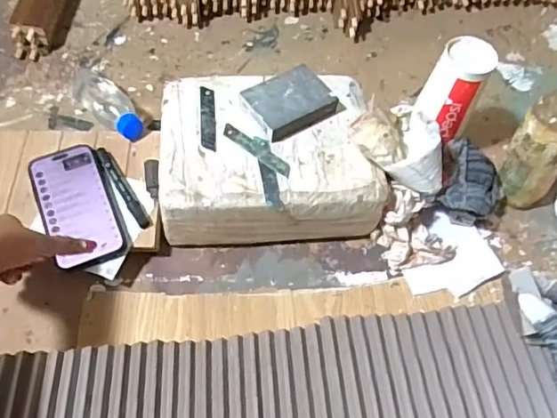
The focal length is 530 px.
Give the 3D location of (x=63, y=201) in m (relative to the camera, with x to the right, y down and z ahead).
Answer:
(-0.254, -0.009, 0.626)

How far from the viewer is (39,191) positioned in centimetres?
63.1

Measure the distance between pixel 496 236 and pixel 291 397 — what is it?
393 mm

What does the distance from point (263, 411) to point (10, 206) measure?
1.299 ft

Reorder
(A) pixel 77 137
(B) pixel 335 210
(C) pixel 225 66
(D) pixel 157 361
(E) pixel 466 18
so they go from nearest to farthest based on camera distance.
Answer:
1. (D) pixel 157 361
2. (B) pixel 335 210
3. (A) pixel 77 137
4. (C) pixel 225 66
5. (E) pixel 466 18

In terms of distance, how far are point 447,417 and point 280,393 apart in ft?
0.48

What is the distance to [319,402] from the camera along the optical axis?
0.46m

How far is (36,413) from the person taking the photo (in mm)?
442

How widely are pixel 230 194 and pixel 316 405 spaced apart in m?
0.24

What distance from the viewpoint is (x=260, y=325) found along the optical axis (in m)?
0.61

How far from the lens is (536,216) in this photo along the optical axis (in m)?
0.73

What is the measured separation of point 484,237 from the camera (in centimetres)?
69.7

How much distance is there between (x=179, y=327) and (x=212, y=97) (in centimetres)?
28.0

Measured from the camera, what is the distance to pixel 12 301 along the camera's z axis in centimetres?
60.7

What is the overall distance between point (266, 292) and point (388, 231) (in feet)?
0.56

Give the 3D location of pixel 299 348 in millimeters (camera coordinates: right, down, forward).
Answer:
(19, 129, 492)

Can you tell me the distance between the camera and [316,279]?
0.65 m

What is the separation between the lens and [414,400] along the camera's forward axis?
47.2cm

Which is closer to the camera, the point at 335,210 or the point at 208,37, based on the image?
the point at 335,210

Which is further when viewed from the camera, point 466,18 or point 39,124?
point 466,18

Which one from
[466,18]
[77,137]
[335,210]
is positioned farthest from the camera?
[466,18]

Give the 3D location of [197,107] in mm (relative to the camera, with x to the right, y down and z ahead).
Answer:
(-99, -124, 645)

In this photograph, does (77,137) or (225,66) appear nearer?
(77,137)
